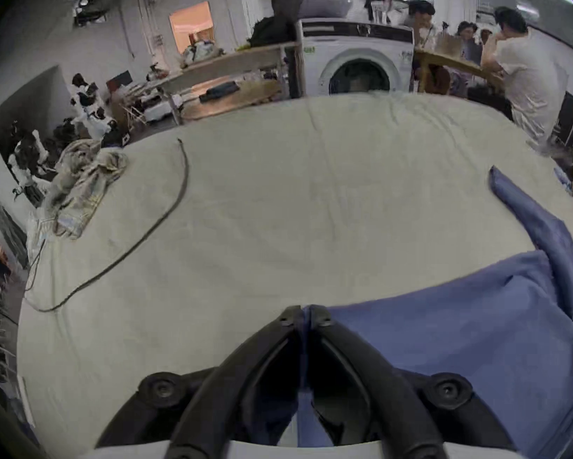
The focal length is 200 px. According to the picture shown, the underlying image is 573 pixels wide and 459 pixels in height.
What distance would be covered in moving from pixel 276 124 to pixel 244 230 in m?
0.301

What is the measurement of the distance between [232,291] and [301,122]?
385mm

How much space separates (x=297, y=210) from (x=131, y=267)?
253 mm

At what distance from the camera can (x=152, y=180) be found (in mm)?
360

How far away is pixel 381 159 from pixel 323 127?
0.519 ft

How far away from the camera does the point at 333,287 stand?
18.5 centimetres

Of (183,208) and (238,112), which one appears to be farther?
(238,112)

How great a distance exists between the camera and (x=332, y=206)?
0.802 ft

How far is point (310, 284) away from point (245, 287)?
0.215 ft

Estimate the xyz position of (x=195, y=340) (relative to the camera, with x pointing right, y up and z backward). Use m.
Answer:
(-0.094, -0.112, -0.170)

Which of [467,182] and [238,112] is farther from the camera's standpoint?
[238,112]

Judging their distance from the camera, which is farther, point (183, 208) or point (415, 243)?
point (183, 208)

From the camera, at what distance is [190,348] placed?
165 millimetres

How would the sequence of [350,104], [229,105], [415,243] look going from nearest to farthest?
[415,243], [350,104], [229,105]

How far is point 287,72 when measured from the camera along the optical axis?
3.061ft

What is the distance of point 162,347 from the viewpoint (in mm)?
166

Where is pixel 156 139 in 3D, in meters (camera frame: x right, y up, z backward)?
(-0.437, 0.287, -0.529)

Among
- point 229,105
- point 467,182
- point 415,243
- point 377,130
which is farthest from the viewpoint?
point 229,105

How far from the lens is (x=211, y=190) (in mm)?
302

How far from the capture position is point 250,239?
234mm

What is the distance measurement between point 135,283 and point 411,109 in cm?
72.1

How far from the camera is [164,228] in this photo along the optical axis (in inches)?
10.56

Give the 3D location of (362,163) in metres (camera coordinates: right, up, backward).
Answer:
(0.120, 0.104, -0.288)
